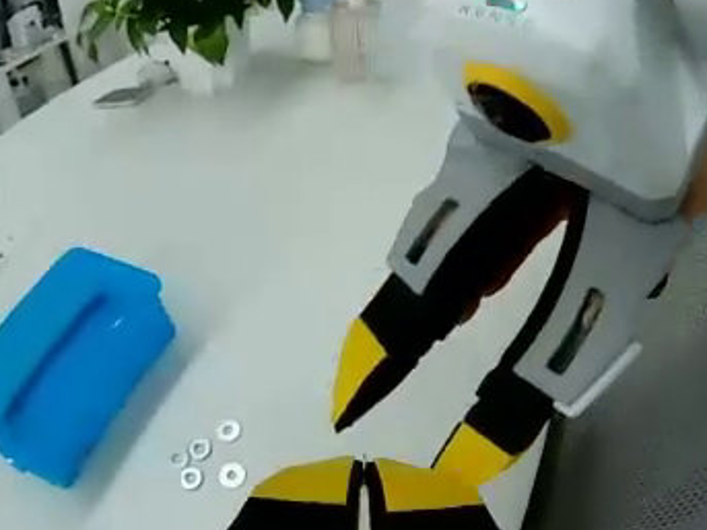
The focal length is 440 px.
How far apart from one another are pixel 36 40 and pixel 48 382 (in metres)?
3.068

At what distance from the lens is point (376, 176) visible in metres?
0.446

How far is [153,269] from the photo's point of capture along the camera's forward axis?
1.217 ft

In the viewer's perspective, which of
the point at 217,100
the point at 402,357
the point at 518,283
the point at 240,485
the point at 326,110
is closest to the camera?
the point at 402,357

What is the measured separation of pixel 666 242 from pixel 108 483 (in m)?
0.318

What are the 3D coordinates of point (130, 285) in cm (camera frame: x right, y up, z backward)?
(-17.8, -1.8, -31.5)

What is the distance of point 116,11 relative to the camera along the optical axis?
1.722ft

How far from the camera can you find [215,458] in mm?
243

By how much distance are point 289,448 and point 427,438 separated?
0.083m

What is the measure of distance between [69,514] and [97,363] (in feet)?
0.362

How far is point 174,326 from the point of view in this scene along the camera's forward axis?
0.313 metres

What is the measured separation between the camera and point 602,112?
2.73 inches

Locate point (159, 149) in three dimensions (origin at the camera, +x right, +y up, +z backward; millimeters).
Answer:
(-270, 157, -545)

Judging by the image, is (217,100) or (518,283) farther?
(217,100)

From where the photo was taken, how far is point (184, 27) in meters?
0.562

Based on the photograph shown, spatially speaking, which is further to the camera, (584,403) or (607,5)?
(584,403)

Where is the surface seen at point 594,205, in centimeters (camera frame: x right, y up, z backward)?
(6.9, 1.7, -11.1)

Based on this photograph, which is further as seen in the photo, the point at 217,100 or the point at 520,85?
the point at 217,100

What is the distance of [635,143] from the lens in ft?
0.238

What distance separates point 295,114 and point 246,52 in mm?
266

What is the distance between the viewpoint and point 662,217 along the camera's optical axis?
9.5 centimetres

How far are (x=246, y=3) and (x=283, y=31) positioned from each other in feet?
1.309

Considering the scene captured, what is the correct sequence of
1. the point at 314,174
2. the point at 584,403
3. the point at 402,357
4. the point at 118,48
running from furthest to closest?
1. the point at 118,48
2. the point at 314,174
3. the point at 402,357
4. the point at 584,403
